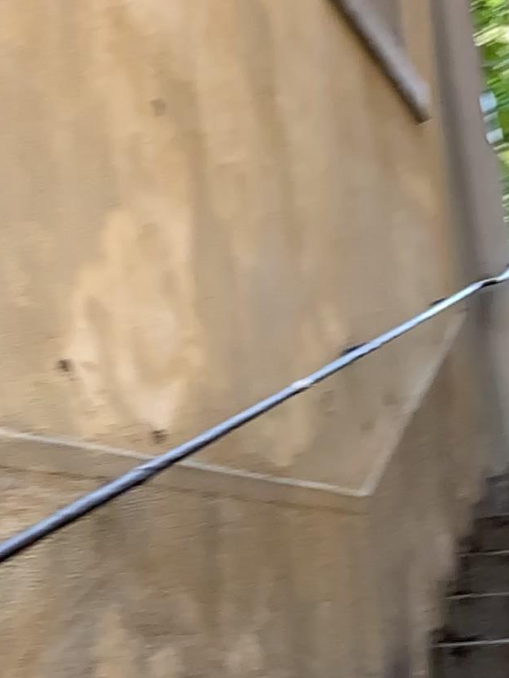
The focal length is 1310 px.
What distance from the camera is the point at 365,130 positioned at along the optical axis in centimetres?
480

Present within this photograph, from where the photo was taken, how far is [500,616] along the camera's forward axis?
447 cm

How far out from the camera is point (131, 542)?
7.92 ft

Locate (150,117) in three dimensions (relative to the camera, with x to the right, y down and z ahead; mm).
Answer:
(-230, -483, 2918)

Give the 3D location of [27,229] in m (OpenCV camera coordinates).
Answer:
(-0.40, -0.19, 2.29)

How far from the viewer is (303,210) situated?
392 cm

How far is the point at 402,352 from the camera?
457cm

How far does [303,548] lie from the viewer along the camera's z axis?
3.33m

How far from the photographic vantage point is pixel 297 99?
4.04 m

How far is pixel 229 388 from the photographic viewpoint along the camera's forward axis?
310 cm

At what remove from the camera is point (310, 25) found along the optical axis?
4.32 meters

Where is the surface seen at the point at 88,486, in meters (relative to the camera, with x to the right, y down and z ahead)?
(-0.29, 0.26, 2.28)
